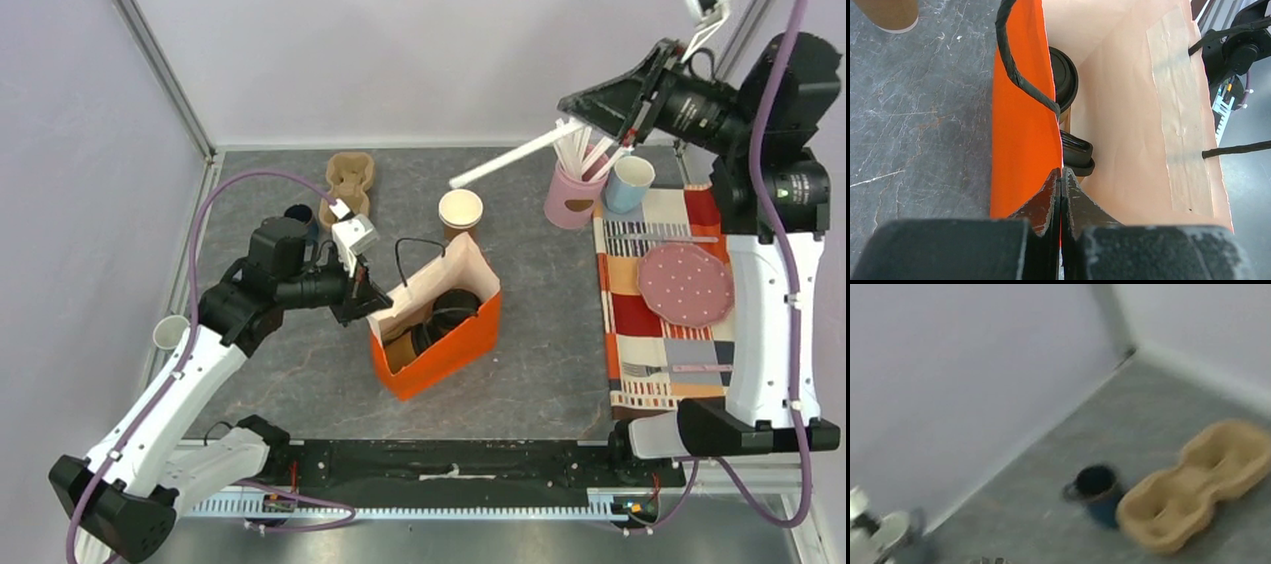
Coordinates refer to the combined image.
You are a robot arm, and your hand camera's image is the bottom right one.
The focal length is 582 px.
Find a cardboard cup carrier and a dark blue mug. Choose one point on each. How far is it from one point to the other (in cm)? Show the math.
Cardboard cup carrier: pixel (1199, 487), depth: about 73.5 cm
Dark blue mug: pixel (1093, 490), depth: about 82.2 cm
Gap across the image: about 12.0 cm
Depth gap = 82.2 - 73.5 = 8.7 cm
Total distance = sqrt(gap across the image^2 + depth gap^2) = sqrt(12.0^2 + 8.7^2) = 14.8 cm
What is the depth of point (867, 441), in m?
0.948
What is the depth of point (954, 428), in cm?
101.8
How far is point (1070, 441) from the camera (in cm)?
98.8
